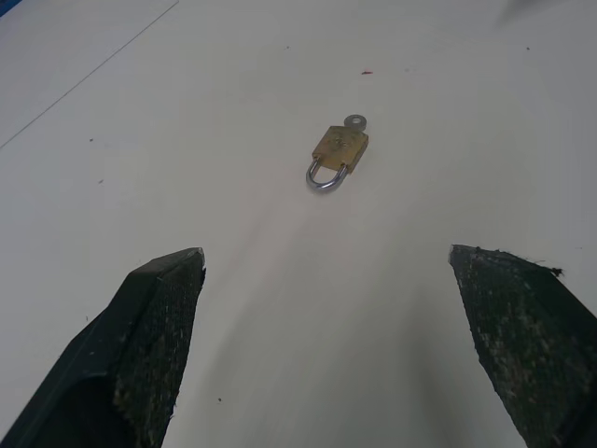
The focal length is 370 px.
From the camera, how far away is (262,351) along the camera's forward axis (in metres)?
0.156

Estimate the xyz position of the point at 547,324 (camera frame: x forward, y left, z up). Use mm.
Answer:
(64, -44, -18)

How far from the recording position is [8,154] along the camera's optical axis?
0.911 ft

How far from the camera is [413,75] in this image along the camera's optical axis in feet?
0.742

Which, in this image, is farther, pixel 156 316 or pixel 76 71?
pixel 76 71

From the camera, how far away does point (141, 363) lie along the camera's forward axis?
0.205 feet

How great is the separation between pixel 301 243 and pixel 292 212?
0.020m

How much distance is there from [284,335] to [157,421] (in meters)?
0.093

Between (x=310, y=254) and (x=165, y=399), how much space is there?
11.3cm

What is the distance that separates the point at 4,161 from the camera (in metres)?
0.274

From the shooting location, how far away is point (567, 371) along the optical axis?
60 millimetres

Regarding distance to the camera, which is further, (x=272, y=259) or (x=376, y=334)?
(x=272, y=259)

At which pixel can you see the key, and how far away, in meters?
[354,122], 0.217 meters

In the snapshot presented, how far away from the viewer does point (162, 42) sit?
1.015ft

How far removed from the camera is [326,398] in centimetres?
13.9

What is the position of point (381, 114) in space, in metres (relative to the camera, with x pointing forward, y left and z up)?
(0.216, -0.049, 0.066)

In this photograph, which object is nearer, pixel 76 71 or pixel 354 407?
pixel 354 407

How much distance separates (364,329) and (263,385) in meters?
0.047
